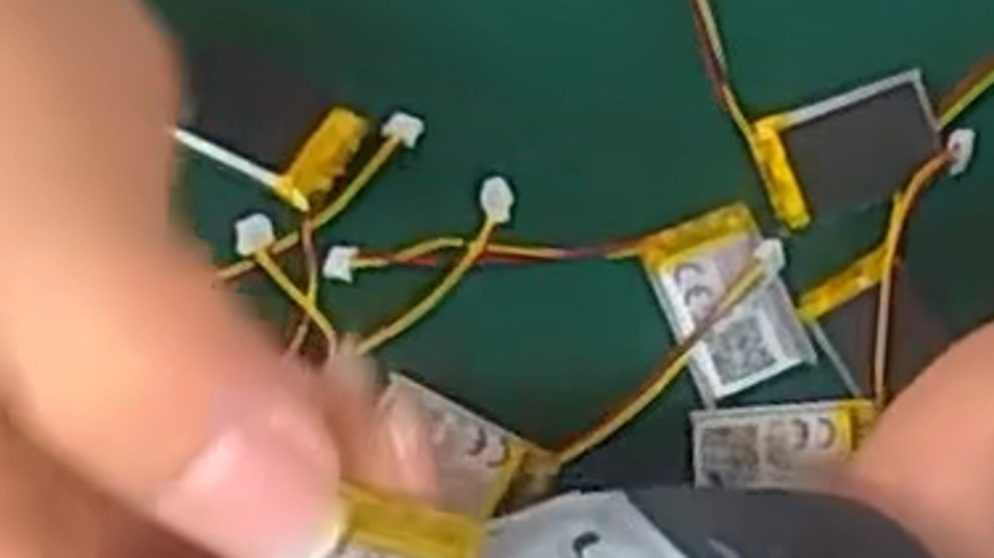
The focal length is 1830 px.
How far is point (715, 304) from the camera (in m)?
0.302
